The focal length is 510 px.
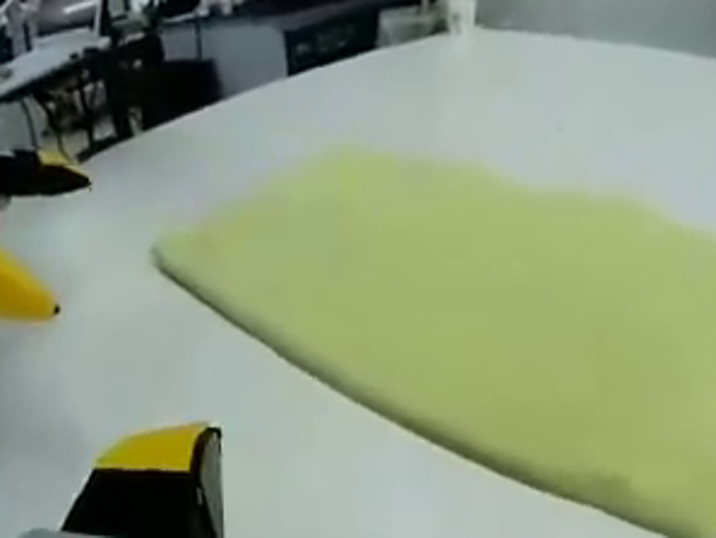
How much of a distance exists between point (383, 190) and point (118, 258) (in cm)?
21.8

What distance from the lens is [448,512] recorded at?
0.564 feet

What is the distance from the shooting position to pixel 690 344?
0.21m

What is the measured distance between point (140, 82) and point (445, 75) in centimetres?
250.3

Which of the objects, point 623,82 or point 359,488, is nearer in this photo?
point 359,488

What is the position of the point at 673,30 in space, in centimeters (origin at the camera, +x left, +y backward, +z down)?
(-153.4, -198.0, -120.4)

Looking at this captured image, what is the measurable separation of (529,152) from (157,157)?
40.8 cm

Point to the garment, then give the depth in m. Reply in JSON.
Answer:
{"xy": [498, 318], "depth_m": 0.256}

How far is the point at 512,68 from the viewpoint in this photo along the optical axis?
0.72m

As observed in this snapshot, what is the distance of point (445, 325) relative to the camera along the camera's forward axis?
0.26 metres

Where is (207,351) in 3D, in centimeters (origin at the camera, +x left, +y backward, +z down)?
(8.3, -26.7, 4.5)

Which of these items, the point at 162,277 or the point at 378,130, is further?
the point at 378,130

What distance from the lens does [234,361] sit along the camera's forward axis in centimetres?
25.9

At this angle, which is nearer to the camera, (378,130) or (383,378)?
(383,378)

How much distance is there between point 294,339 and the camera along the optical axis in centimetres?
26.6

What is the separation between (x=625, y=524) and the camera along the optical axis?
0.15 meters

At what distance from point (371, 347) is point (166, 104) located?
2.77 meters

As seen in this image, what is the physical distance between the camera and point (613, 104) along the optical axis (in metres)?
0.54
